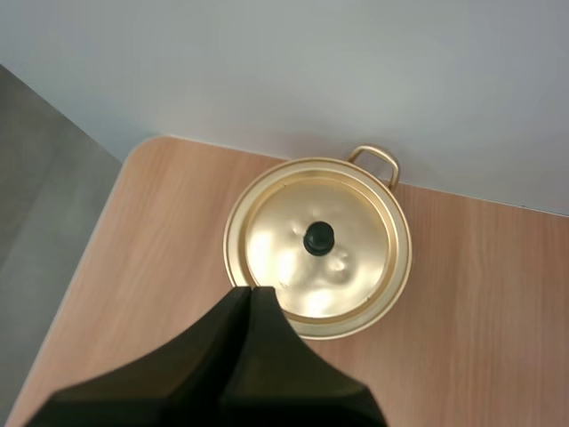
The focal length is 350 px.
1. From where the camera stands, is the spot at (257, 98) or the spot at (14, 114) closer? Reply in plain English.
It looks like the spot at (257, 98) is nearer.
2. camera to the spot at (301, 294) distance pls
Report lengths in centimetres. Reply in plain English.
30 cm or so.
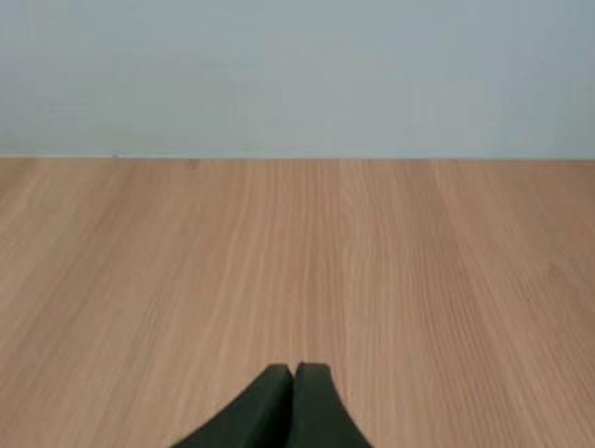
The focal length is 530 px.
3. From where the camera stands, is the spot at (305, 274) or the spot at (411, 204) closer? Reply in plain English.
It looks like the spot at (305, 274) is nearer.
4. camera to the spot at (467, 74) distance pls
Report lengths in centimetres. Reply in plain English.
44 cm or so.
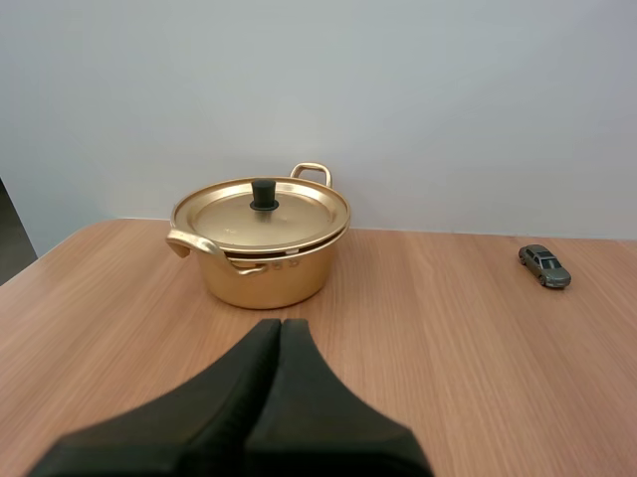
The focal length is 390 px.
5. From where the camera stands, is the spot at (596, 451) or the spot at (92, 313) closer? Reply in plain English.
It looks like the spot at (596, 451) is nearer.
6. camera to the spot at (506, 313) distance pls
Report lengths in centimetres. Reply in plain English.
36 cm or so.
